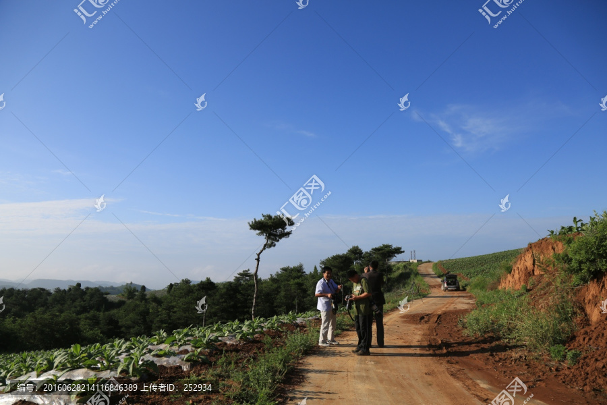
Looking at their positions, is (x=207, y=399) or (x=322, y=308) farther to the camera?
(x=322, y=308)

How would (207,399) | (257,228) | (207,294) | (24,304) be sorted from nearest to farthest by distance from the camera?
(207,399), (257,228), (207,294), (24,304)

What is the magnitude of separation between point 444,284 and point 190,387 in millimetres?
31995

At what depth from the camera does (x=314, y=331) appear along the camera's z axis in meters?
9.01

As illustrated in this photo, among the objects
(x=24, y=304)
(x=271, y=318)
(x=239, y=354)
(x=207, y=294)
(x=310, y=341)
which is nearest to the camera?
(x=239, y=354)

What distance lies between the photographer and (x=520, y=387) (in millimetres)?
5438

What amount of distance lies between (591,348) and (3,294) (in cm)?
9648

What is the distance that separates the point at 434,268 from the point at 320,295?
6762cm

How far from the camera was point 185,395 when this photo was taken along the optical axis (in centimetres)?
474

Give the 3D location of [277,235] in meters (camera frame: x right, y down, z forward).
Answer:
(-2.50, 3.22, 31.61)

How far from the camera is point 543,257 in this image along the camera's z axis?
11266mm

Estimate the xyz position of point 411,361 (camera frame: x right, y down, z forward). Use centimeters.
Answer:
(229, 336, 693)

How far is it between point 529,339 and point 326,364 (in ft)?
14.6

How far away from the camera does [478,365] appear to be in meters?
6.75

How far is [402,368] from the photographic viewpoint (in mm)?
6422

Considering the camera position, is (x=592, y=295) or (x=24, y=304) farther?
(x=24, y=304)

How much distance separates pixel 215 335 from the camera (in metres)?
7.70

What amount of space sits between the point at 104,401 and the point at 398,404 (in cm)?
413

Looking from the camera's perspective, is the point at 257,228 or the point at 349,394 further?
the point at 257,228

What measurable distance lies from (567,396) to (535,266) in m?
13.6

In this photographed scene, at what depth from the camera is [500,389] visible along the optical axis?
538cm

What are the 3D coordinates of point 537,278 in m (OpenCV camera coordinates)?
(9.97, 3.23, 13.95)

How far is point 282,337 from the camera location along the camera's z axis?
8.77 metres
